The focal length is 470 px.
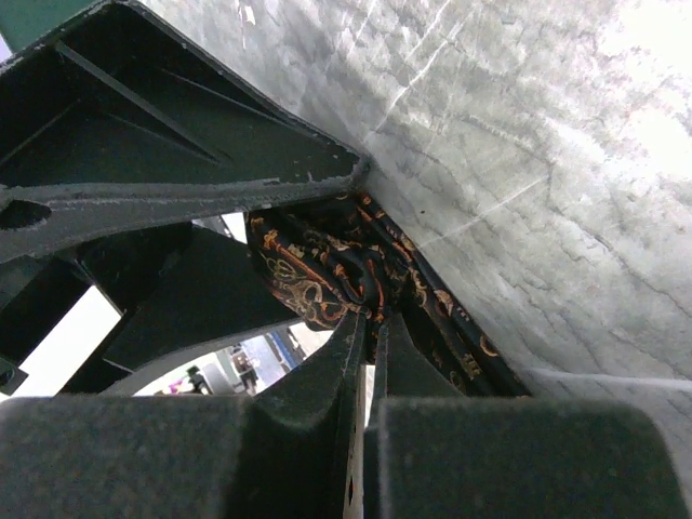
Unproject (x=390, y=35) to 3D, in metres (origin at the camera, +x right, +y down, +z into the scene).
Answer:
(0.010, -0.050, 0.104)

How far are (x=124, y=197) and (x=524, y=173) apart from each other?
0.291 ft

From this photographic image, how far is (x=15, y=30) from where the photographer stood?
36.4 centimetres

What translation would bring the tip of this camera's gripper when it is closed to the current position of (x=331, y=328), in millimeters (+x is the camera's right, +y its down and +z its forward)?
(-14, 4, 1)

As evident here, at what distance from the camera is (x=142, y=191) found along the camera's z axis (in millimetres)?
115

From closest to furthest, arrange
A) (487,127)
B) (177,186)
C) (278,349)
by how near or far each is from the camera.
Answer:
1. (487,127)
2. (177,186)
3. (278,349)

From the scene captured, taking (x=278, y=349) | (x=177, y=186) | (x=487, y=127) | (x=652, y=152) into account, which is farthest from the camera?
(x=278, y=349)

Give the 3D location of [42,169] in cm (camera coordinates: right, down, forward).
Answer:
(-7.4, -2.2, 12.2)

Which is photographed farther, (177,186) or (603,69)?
(177,186)

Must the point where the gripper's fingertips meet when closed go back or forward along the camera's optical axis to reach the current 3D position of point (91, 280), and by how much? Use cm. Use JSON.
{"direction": "forward", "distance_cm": 2.9}

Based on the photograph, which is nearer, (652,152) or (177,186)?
(652,152)

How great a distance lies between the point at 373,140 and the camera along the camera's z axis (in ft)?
0.431

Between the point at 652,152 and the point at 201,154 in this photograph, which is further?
the point at 201,154

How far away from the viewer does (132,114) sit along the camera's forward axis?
0.421 ft

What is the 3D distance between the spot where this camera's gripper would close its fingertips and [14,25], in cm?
37.6

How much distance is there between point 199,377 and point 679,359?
115.2 centimetres

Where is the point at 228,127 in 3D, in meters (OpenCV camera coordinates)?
(-0.032, -0.037, 0.133)

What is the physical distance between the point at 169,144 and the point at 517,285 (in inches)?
3.80

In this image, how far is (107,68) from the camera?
0.446ft

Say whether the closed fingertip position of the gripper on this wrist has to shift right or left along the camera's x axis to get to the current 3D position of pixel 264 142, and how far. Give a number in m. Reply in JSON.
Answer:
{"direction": "left", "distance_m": 0.032}

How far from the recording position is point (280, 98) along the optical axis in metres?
0.178

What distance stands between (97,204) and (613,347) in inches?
4.49

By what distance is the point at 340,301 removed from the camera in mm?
141

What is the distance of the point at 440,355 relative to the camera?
13.2 centimetres

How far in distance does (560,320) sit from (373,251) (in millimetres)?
60

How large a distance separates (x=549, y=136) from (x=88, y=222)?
0.333 ft

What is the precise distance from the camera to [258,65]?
0.183 meters
